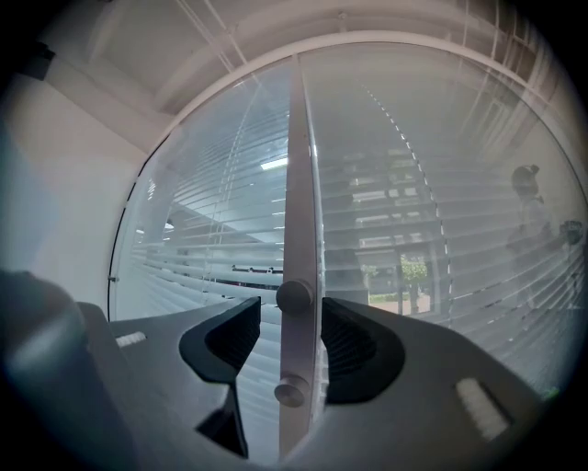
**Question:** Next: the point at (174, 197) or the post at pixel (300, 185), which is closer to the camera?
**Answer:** the post at pixel (300, 185)

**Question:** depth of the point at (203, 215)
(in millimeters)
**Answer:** 243 millimeters

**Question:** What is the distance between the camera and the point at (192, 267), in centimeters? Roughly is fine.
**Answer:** 22 centimeters

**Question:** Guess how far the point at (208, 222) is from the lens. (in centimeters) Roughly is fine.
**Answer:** 23 centimeters

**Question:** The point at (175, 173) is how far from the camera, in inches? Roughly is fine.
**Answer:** 15 inches

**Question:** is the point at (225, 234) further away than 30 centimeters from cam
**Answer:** no

